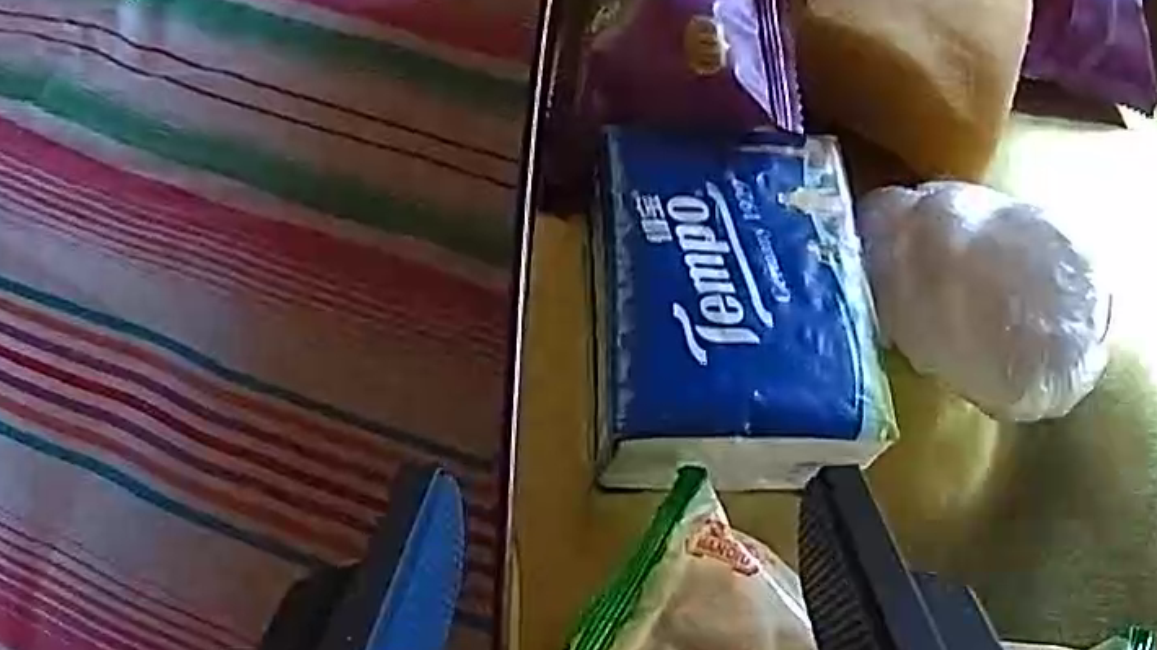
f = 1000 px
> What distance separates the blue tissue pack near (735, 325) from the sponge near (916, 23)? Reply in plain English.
The sponge near (916, 23) lies at a distance from the blue tissue pack near (735, 325) of about 3.6 inches.
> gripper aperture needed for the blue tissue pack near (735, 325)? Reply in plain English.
A grasp on the blue tissue pack near (735, 325) requires a jaw opening of about 2.1 inches.
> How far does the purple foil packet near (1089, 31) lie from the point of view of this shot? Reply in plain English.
In this image, the depth of the purple foil packet near (1089, 31) is roughly 10.1 inches.
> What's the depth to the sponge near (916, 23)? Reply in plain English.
The sponge near (916, 23) is at a depth of 8.8 inches.
